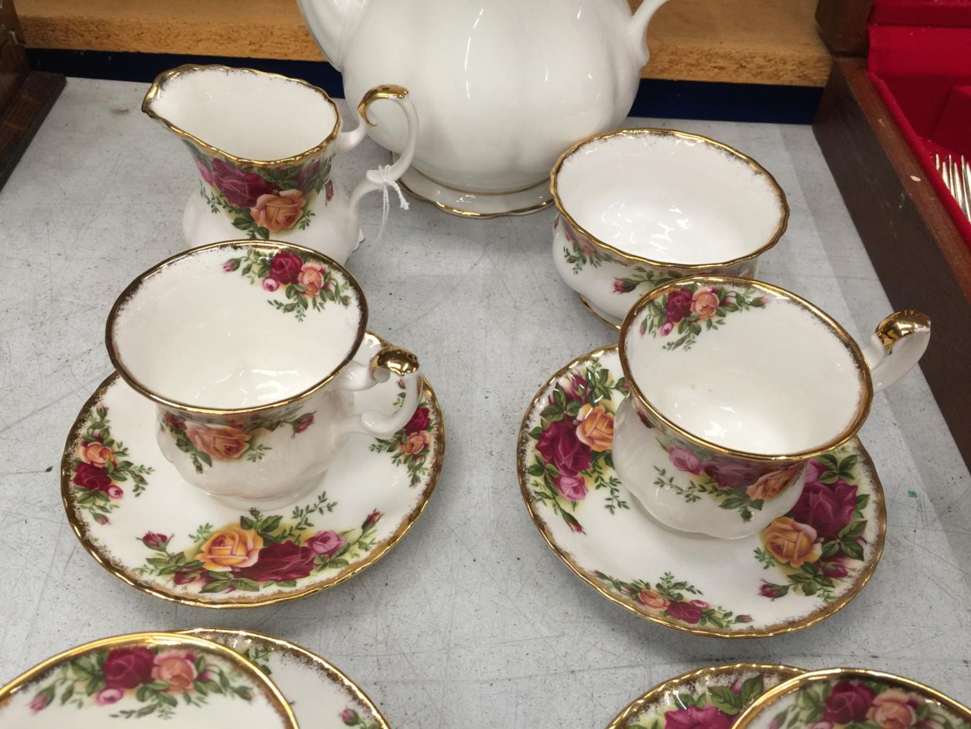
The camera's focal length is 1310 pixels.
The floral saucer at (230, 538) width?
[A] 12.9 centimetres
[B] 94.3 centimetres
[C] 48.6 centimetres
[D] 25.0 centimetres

[A] 12.9 centimetres

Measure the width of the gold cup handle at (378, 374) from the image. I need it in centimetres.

2.8 centimetres

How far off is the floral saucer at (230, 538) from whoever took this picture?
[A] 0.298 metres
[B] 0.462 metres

[B] 0.462 metres

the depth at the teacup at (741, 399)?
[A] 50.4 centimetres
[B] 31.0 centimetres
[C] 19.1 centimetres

[A] 50.4 centimetres

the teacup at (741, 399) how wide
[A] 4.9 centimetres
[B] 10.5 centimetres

[B] 10.5 centimetres

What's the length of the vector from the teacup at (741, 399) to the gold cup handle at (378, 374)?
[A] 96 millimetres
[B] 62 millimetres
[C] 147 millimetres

[C] 147 millimetres

